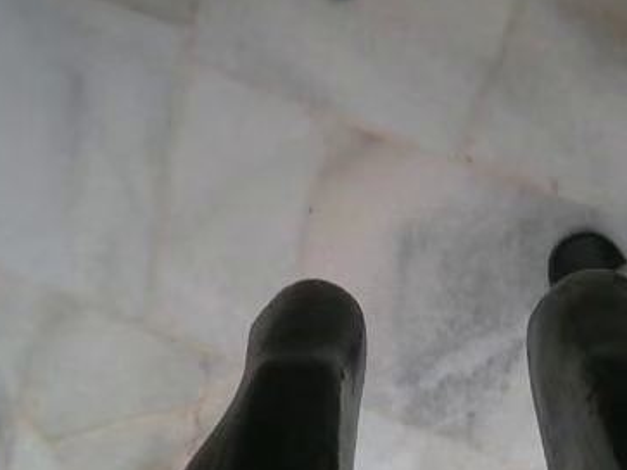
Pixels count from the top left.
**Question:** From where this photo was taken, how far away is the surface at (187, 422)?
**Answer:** 26.5 inches

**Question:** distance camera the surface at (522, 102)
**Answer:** 22.7 inches

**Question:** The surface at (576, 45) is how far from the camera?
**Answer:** 22.2 inches

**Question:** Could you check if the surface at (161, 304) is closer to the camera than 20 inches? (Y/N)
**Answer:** N

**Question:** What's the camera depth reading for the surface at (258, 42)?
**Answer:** 24.9 inches

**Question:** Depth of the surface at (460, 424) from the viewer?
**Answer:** 23.9 inches

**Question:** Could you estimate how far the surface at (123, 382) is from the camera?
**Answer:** 27.1 inches

